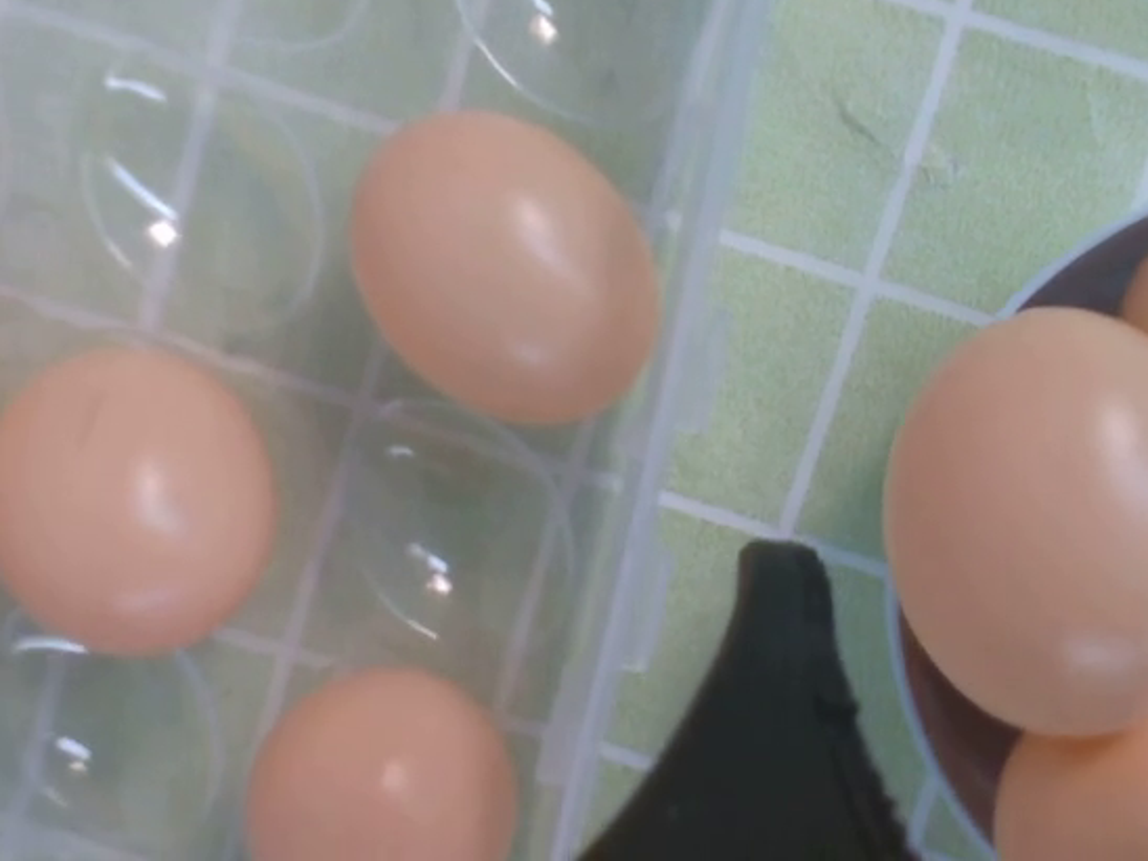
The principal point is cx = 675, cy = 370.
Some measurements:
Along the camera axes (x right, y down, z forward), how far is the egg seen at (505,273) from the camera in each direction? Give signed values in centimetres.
(-2.4, -1.4, 18.0)
